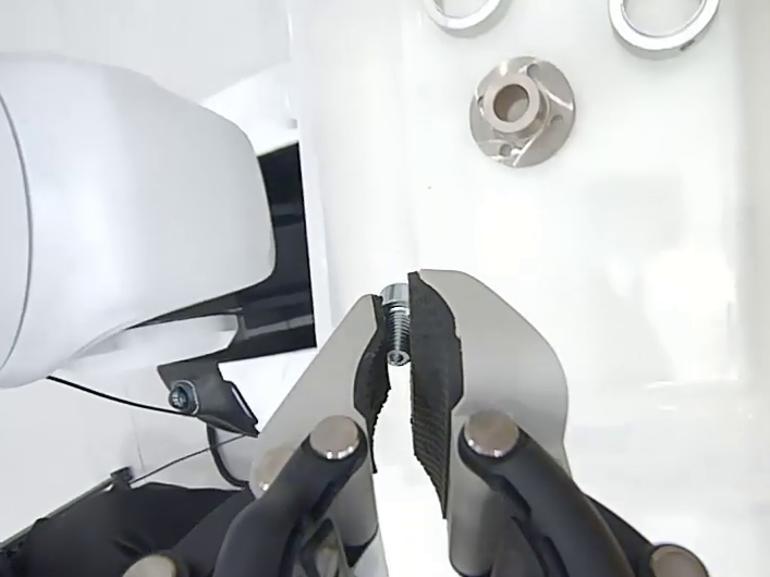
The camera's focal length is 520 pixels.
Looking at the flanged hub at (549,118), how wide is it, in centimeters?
5.5 cm.
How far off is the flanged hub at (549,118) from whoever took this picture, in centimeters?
25.9 cm.
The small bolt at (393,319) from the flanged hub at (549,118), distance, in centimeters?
17.8 cm.
